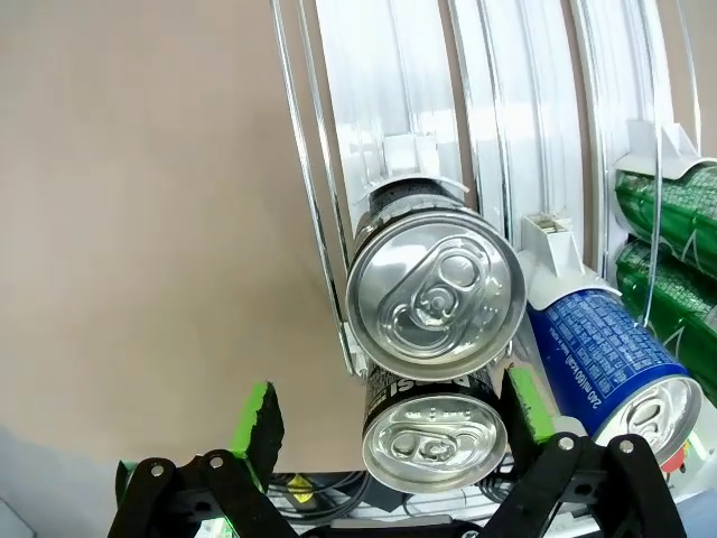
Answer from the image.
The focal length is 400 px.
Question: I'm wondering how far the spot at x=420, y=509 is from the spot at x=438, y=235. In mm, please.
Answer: roughly 555 mm

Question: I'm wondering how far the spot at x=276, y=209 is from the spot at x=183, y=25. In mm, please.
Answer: roughly 131 mm

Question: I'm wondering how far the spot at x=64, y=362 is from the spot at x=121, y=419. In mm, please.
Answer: roughly 75 mm

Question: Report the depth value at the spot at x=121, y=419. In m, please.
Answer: roughly 0.309 m

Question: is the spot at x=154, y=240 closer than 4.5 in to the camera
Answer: no

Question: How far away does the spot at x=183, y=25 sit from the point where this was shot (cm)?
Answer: roughly 18.9 cm

